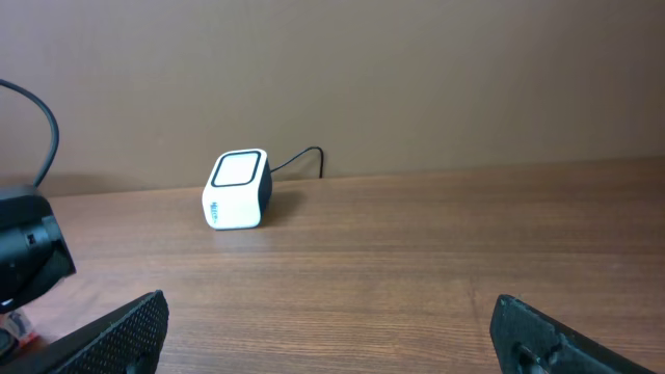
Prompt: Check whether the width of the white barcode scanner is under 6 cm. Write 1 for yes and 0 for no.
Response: 0

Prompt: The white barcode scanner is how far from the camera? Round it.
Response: 50 cm

